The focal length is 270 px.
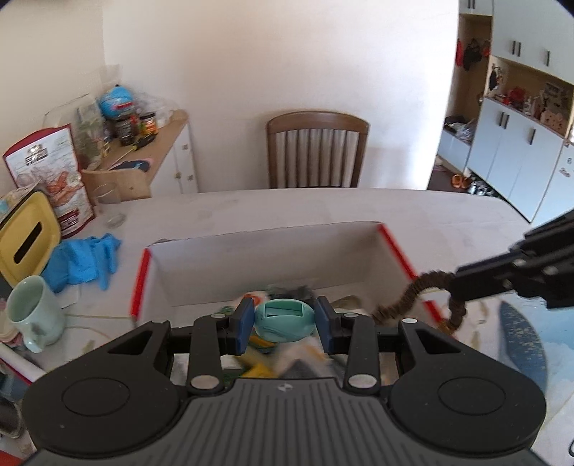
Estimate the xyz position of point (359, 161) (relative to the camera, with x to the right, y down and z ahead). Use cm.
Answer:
(33.9, -35.1, 115.8)

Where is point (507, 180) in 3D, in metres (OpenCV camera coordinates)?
(2.004, -0.524, 1.755)

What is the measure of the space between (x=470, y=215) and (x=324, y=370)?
0.547 metres

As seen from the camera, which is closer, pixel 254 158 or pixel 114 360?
pixel 114 360

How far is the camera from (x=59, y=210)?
15.73 inches

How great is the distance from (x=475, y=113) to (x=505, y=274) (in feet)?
10.578

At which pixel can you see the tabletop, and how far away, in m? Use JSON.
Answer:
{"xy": [323, 204], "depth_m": 0.537}

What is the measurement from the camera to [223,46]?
84.5cm

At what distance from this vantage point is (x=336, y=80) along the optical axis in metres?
1.006

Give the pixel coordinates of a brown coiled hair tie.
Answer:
(412, 297)

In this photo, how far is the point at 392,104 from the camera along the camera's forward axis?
3.620ft

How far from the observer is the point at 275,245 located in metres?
0.309

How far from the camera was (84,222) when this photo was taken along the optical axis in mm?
461

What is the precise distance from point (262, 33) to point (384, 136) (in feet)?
2.478

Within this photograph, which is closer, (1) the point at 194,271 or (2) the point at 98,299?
(1) the point at 194,271

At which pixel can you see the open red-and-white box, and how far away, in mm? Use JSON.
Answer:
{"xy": [272, 247], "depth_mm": 310}

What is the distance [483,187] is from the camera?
2104 millimetres

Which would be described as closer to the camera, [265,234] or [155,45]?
[265,234]

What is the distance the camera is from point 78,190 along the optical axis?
424 mm

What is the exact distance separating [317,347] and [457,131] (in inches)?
120.13

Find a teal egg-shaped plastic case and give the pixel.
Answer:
(283, 319)
